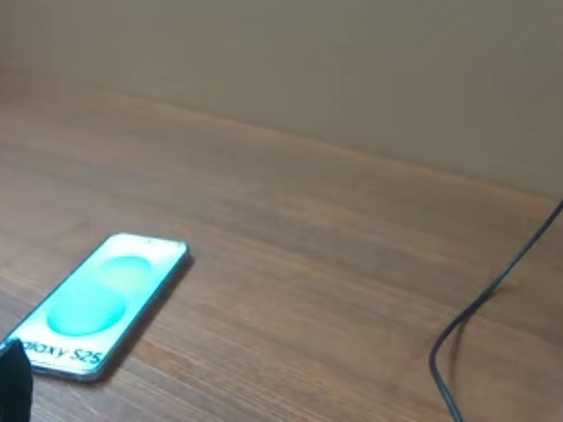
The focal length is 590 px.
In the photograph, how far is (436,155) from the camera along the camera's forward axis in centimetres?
63.4

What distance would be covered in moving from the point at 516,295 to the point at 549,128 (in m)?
0.21

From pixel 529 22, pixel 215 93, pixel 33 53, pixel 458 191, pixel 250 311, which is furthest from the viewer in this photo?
pixel 33 53

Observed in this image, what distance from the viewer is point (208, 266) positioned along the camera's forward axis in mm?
462

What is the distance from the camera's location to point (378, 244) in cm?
50.0

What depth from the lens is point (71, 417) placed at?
13.14 inches

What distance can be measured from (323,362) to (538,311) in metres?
0.17

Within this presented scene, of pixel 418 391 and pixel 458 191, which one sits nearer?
pixel 418 391

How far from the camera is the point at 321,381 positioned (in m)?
0.36

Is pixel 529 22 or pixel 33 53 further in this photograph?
pixel 33 53

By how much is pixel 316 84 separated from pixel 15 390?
609 millimetres

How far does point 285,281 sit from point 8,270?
0.668 feet

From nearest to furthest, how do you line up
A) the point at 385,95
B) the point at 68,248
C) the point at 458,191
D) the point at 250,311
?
the point at 250,311 < the point at 68,248 < the point at 458,191 < the point at 385,95

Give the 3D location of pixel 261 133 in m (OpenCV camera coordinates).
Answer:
(-0.023, -0.094, 0.709)

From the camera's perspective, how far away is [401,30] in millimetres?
595

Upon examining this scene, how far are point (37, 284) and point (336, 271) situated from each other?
0.22m

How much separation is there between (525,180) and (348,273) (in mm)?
255

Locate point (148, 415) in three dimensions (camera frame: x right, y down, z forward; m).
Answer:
(-0.072, 0.111, 0.336)

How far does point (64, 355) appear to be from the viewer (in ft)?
1.19

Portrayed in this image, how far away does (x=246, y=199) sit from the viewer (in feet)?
1.84

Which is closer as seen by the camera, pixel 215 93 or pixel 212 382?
pixel 212 382

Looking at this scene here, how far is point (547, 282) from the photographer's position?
455 mm

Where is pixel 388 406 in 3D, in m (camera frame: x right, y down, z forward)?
(0.062, 0.112, 0.345)
